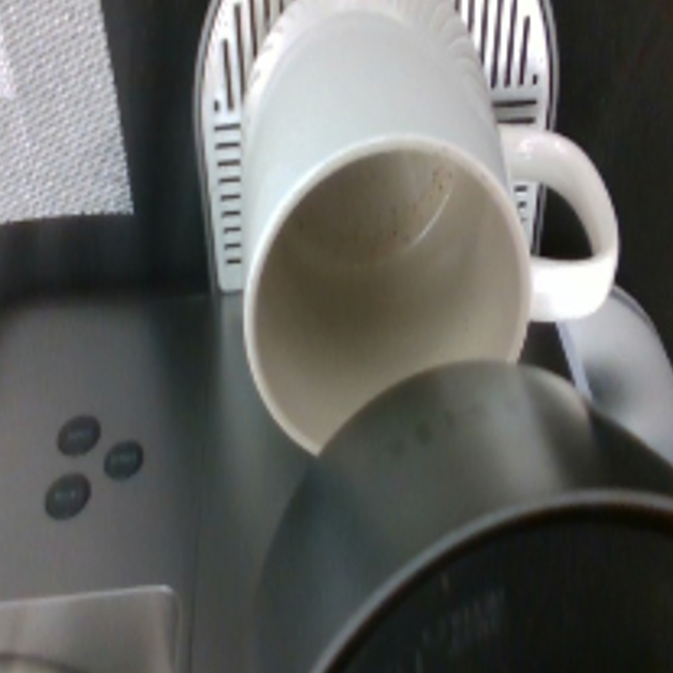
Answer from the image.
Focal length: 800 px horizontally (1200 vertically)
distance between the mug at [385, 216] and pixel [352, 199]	0.015m
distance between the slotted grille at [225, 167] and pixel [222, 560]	0.115m
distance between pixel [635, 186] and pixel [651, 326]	0.045m
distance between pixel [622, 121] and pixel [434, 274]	0.106m
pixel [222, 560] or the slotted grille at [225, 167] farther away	the slotted grille at [225, 167]
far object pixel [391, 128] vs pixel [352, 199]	pixel [352, 199]
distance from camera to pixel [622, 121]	0.363m
